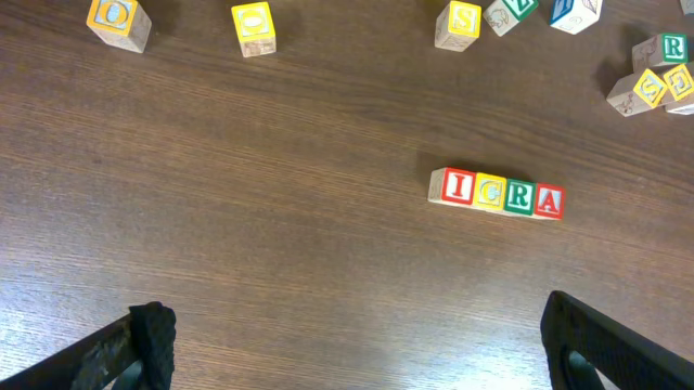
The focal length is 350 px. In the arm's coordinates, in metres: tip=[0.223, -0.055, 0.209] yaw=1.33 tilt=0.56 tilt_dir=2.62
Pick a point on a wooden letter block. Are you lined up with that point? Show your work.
Wooden letter block: pixel (459, 20)
Spot straight below the gripper: (302, 252)
Gap right in the image ~ 0.136 m
Gap up in the image ~ 0.210 m
Image right, in the arm's axes = (cos(yaw), sin(yaw)) = (cos(1.33), sin(1.33)) = (0.238, 0.971)
Image up, in the arm's axes = (-sin(yaw), cos(yaw)) = (-0.971, 0.238)
Move = gap right * image right + gap up * image up = 0.136 * (0.238, 0.971) + 0.210 * (-0.971, 0.238) = (-0.172, 0.182) m
Target = tip + move = (0.223, -0.055) + (-0.172, 0.182) = (0.051, 0.127) m
Length of the move = sqrt((-0.172)**2 + 0.182**2) = 0.250 m
Lined up (within 0.02 m)? 0.250 >= 0.02, so no
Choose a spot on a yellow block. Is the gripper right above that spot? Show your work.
Yellow block: pixel (490, 184)
Spot straight below the gripper: (302, 252)
Gap right in the image ~ 0.166 m
Gap up in the image ~ 0.061 m
Image right, in the arm's axes = (cos(yaw), sin(yaw)) = (cos(1.33), sin(1.33)) = (0.238, 0.971)
Image up, in the arm's axes = (-sin(yaw), cos(yaw)) = (-0.971, 0.238)
Move = gap right * image right + gap up * image up = 0.166 * (0.238, 0.971) + 0.061 * (-0.971, 0.238) = (-0.020, 0.176) m
Target = tip + move = (0.223, -0.055) + (-0.020, 0.176) = (0.203, 0.121) m
Length of the move = sqrt((-0.020)**2 + 0.176**2) = 0.177 m
Lined up (within 0.02 m)? 0.177 >= 0.02, so no
